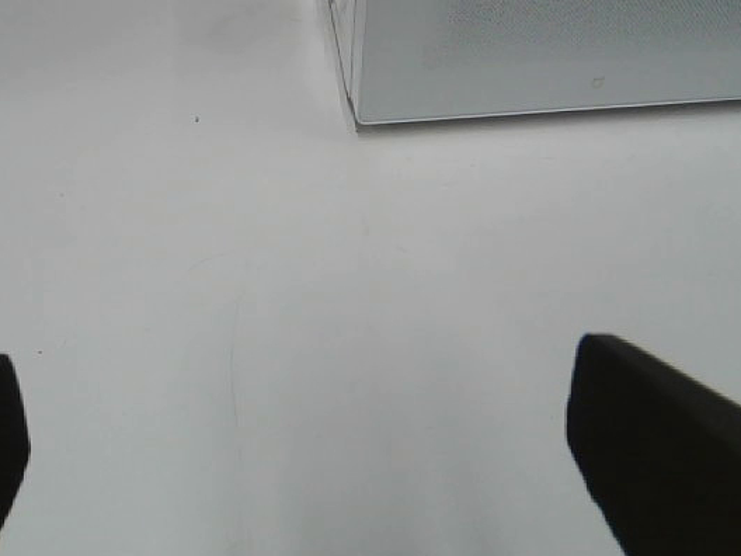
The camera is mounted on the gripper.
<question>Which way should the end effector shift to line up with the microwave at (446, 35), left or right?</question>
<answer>right</answer>
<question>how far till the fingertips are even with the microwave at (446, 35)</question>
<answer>39.5 centimeters</answer>
